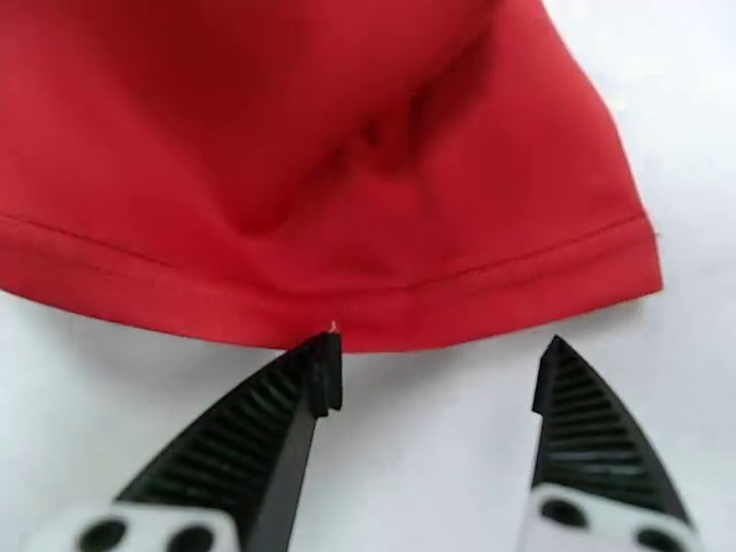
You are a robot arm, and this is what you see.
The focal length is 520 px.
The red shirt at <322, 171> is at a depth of 0.156 m.
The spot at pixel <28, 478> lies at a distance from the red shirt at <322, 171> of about 0.152 m.
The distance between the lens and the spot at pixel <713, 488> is 0.151 m.
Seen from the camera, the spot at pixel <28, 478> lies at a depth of 0.185 m.
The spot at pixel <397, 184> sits 0.154 m from the camera.
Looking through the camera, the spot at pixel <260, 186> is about 0.153 m away.
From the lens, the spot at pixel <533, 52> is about 0.147 m away.
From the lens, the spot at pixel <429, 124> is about 0.153 m away.
